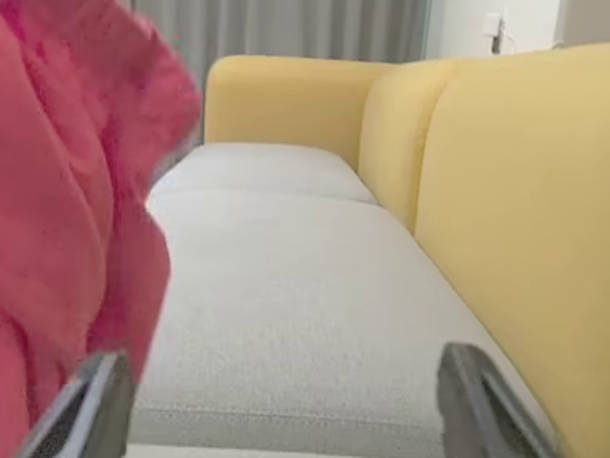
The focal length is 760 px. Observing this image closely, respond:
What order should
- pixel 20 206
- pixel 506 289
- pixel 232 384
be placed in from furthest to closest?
pixel 506 289, pixel 232 384, pixel 20 206

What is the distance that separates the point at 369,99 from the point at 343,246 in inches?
64.97

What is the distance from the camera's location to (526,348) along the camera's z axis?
835mm

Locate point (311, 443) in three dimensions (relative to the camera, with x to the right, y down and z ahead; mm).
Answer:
(5, 181, 625)

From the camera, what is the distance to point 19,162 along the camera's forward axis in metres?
0.18

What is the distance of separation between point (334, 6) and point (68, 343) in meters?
3.65

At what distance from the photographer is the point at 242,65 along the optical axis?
9.471ft

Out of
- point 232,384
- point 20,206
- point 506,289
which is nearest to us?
point 20,206

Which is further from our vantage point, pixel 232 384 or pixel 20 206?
pixel 232 384

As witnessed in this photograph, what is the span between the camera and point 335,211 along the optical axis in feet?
4.77

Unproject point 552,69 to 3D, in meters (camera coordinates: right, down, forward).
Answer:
(0.308, -0.197, 0.985)

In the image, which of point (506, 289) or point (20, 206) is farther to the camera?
point (506, 289)

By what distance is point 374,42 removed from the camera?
12.197 feet

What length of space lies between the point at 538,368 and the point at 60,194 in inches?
27.15

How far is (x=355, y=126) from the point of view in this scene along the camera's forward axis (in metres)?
2.84

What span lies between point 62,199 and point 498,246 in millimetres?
876

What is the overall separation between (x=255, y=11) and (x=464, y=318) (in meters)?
3.02

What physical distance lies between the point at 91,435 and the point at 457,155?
4.253 ft

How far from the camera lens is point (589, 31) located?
5.473 feet

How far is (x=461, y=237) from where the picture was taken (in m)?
1.23

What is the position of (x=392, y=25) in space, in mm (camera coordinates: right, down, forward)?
(409, -952, 3711)

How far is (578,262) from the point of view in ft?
2.41
